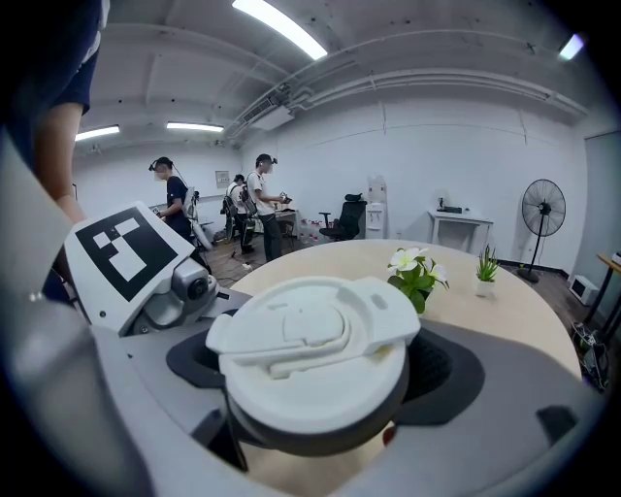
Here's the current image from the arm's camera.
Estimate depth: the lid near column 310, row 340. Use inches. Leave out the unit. 2.7
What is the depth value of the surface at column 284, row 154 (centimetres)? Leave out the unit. 308.2
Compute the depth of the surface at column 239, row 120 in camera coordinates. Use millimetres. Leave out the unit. 2528
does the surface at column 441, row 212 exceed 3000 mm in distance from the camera No.
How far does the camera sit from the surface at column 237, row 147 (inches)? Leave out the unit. 148.6
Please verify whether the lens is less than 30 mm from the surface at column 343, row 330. No.
